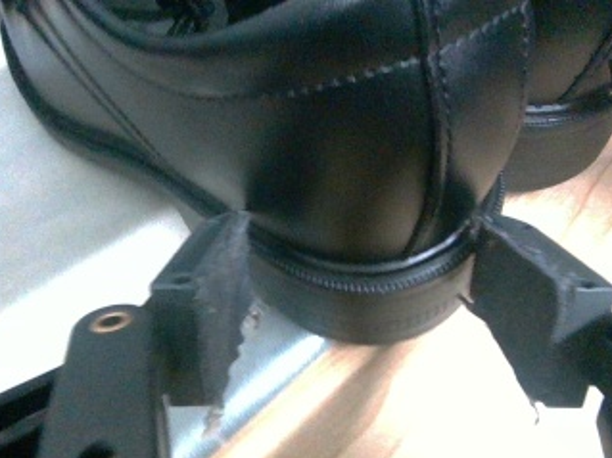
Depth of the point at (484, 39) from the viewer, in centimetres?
6.6 cm.
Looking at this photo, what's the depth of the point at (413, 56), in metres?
0.064 m.
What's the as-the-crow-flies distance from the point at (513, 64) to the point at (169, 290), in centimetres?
7.0 cm.
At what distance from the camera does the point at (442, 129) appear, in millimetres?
69 mm.
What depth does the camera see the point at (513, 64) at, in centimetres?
7.1 cm.
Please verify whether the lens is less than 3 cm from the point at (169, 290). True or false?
False.
